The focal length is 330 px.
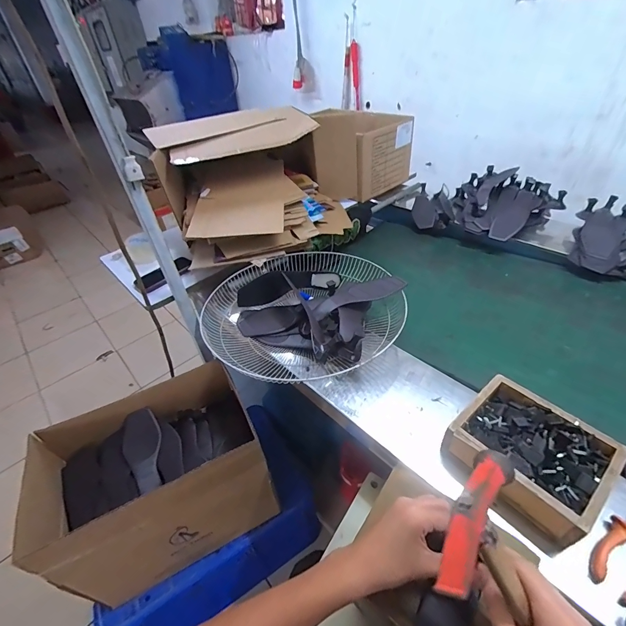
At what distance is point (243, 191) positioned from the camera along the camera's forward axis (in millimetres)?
1020

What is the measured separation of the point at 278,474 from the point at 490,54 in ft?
6.831

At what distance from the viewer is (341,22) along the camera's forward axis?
6.422 feet

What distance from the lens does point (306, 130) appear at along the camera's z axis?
0.966 metres

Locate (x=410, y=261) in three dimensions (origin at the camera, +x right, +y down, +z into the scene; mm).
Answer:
(296, -157, 1001)

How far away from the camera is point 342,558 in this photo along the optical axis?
35.5 cm

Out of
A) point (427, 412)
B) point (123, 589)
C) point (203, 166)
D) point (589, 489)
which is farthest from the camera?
point (203, 166)

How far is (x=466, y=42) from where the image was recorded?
5.344 feet

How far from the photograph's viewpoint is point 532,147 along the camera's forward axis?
1.585 meters

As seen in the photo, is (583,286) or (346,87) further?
(346,87)

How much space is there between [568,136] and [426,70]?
32.16 inches

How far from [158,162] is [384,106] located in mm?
1647

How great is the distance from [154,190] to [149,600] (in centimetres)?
241.0

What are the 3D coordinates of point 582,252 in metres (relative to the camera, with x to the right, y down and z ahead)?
(0.710, -0.159, 0.866)

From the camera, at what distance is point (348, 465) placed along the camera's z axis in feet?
3.388

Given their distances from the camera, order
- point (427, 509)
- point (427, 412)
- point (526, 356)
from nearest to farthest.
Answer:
point (427, 509) → point (427, 412) → point (526, 356)

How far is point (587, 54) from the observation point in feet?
4.452

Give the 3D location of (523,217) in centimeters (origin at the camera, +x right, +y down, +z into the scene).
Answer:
(60.6, -27.5, 94.8)

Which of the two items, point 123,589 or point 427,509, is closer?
point 427,509

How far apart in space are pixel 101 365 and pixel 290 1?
2570mm

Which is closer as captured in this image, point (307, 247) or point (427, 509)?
point (427, 509)

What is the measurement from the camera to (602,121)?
4.551 ft

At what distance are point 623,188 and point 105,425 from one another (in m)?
2.126
